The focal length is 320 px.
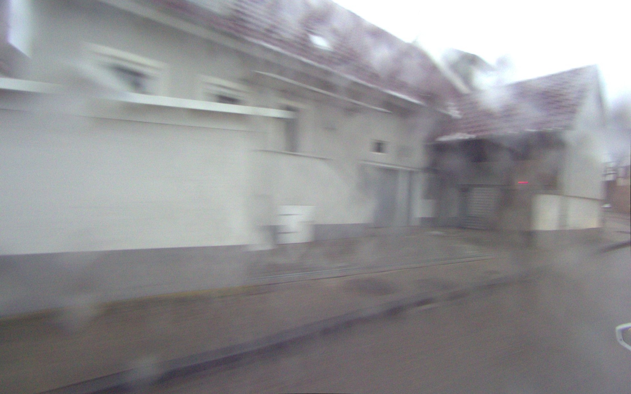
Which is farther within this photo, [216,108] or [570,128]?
[570,128]

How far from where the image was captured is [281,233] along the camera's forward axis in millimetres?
7809

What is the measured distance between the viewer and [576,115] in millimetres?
10764

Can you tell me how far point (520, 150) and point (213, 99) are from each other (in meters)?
13.7

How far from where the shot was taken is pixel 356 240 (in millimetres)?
8401

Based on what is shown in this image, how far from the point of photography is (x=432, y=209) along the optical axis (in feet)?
46.6

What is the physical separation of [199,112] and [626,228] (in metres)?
20.7

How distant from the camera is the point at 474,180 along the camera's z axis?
46.2 feet

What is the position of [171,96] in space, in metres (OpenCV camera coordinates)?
(-1.78, -1.21, 3.94)

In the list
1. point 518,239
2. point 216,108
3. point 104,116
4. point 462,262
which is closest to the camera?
point 104,116

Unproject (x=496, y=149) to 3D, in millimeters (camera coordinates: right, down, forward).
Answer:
(8268, -2232, 15013)

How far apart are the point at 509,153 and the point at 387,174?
5111 mm

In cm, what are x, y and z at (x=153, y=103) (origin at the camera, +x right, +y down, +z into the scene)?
(-201, -112, 395)

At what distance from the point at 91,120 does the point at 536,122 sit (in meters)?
11.5

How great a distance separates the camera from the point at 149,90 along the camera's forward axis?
3.82m

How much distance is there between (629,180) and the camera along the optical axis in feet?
115

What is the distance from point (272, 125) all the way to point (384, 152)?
15.7ft

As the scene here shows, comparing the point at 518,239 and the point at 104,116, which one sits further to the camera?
the point at 518,239

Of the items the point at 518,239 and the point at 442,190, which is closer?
the point at 518,239

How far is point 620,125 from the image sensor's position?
45.5 m

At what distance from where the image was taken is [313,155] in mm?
8286

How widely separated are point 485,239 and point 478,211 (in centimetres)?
408

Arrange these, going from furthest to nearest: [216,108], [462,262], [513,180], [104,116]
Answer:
1. [513,180]
2. [462,262]
3. [216,108]
4. [104,116]
